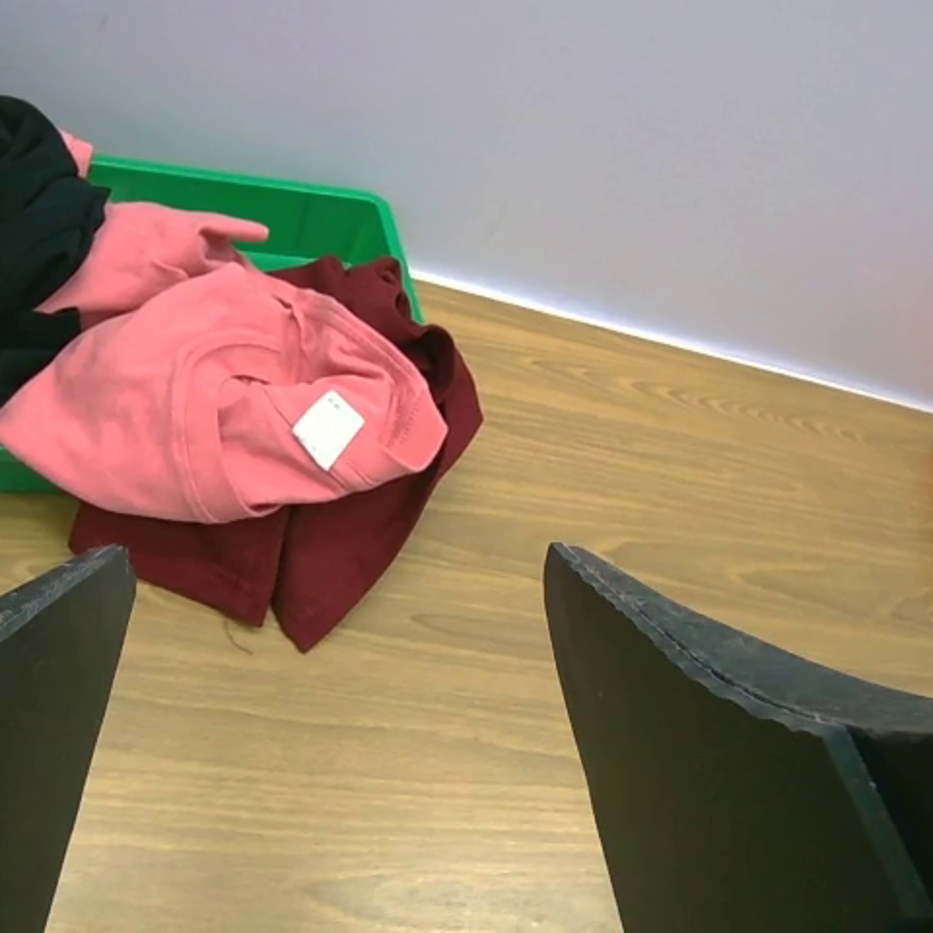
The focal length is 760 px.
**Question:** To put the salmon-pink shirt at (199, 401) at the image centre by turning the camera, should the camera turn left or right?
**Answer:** left

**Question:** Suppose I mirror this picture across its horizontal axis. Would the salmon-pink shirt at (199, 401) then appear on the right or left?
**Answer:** left

